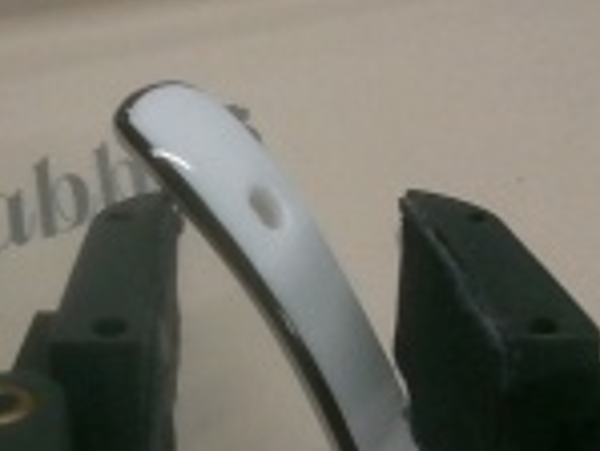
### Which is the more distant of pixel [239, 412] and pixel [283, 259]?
pixel [239, 412]

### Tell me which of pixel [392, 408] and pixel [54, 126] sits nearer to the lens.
pixel [392, 408]

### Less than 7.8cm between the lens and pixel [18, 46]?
no

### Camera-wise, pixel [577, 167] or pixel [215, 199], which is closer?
pixel [215, 199]

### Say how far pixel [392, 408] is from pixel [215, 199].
2.8cm

